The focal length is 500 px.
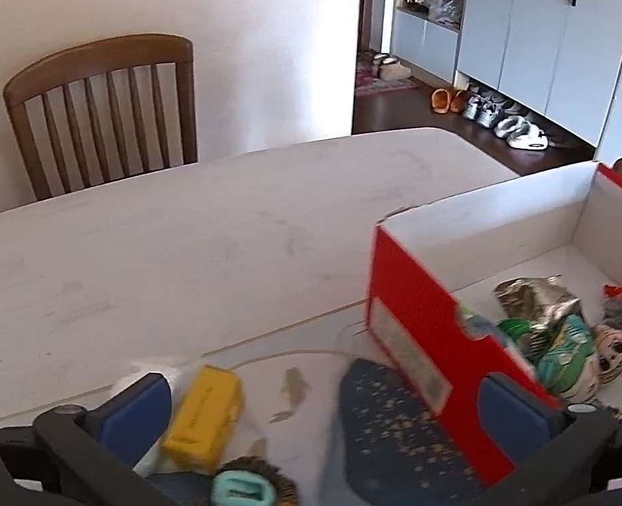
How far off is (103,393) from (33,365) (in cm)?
7.8

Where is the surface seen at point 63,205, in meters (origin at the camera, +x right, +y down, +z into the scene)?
(-0.299, -0.058, 0.556)

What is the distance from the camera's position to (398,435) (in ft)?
1.137

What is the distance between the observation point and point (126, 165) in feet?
3.949

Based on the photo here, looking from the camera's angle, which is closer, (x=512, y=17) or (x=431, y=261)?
(x=431, y=261)

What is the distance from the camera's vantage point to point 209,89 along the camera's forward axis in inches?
50.10

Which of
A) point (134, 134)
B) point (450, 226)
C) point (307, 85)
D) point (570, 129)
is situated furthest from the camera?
point (570, 129)

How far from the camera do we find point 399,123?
2.511 meters

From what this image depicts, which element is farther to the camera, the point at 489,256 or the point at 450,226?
the point at 489,256

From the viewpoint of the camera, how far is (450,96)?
2.612m

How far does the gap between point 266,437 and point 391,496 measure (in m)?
0.098

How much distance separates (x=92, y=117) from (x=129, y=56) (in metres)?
0.175

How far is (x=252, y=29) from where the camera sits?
4.012 feet

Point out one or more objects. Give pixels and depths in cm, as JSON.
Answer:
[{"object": "teal clip", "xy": [241, 491], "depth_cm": 29.0}, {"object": "dark blue speckled mat", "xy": [392, 429], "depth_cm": 35.0}, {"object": "green patterned bag", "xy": [567, 348], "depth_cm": 34.2}, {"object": "wooden chair", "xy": [106, 110], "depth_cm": 111.1}, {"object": "yellow box", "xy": [205, 416], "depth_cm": 32.0}]

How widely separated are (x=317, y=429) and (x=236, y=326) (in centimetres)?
12.1

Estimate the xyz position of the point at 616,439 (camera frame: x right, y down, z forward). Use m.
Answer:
(0.060, 0.037, 0.082)

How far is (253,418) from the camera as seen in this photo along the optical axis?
0.355 m

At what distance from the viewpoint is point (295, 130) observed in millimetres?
1481
